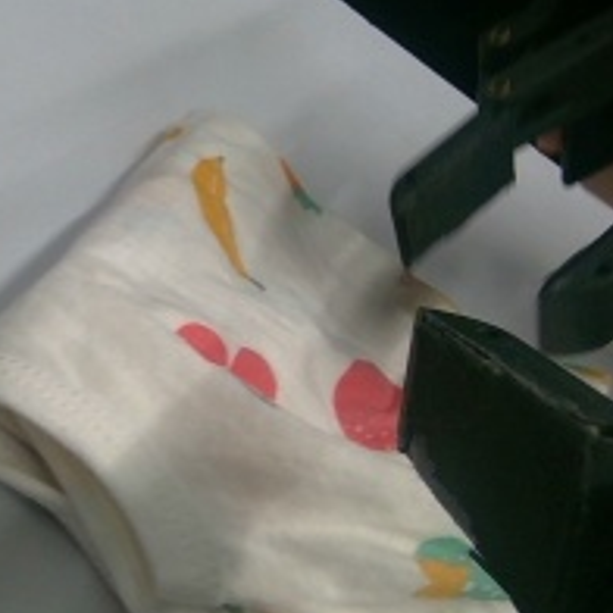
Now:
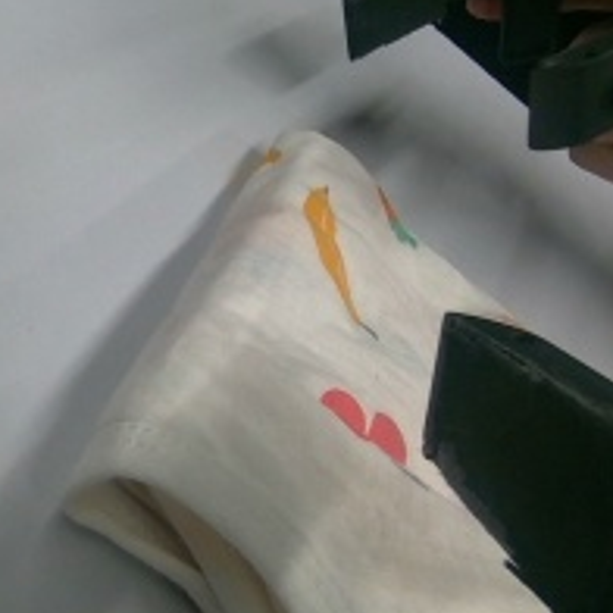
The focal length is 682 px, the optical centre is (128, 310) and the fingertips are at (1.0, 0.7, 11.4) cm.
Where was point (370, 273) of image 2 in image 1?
[262, 232]
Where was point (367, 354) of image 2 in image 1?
[244, 300]
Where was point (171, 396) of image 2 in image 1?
[26, 328]
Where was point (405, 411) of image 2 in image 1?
[279, 350]
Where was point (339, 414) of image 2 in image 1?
[194, 343]
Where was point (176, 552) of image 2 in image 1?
[40, 475]
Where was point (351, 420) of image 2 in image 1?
[208, 350]
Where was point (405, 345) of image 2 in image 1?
[293, 297]
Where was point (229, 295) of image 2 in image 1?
[96, 243]
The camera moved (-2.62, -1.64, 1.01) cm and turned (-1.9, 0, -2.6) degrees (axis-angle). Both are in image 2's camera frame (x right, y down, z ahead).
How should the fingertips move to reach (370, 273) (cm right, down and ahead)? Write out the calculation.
Match in image 1: (262, 232)
Lens distortion: small
Without the rotation = (262, 232) rotated by (1.9, 0, 2.6) degrees = (266, 215)
Parallax in x = 266 − 370 = -104 px
Pixels from centre = 266 − 128 = 138 px
Depth = (focal length × move right − pixels from centre × move ahead) / parallax = (682 × (-2.62) − 138 × 1.01) / (-104) = (-1786.84 − 139.38) / (-104) = -1926.22 / (-104) = 18.5 cm
Right of the camera = (x − centre x) × depth / focal length = (370 − 128) × 18.5 / 682 = 6.6 cm
Down from the camera = (y − centre y) × depth / focal length = (273 − 310) × 18.5 / 682 = -1.0 cm
From the fingertips = (right, down, depth) − fingertips = (6.6, -1.0, 18.5) − (1.0, 0.7, 11.4) = (5.6, -1.7, 7.1) cm
If I closed now, would that point be between the fingertips? no
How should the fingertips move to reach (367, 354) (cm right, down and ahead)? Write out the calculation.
Match in image 1: (244, 300)
Lens distortion: small
Without the rotation = (244, 300) rotated by (1.9, 0, 2.6) degrees = (245, 283)
Parallax in x = 245 − 367 = -122 px
Pixels from centre = 245 − 128 = 117 px
Depth = (focal length × move right − pixels from centre × move ahead) / parallax = (682 × (-2.62) − 117 × 1.01) / (-122) = (-1786.84 − 118.17) / (-122) = -1905.01 / (-122) = 15.6 cm
Right of the camera = (x − centre x) × depth / focal length = (367 − 128) × 15.6 / 682 = 5.5 cm
Down from the camera = (y − centre y) × depth / focal length = (354 − 310) × 15.6 / 682 = 1.0 cm
From the fingertips = (right, down, depth) − fingertips = (5.5, 1.0, 15.6) − (1.0, 0.7, 11.4) = (4.5, 0.3, 4.2) cm
If I closed now, would that point be between the fingertips? no
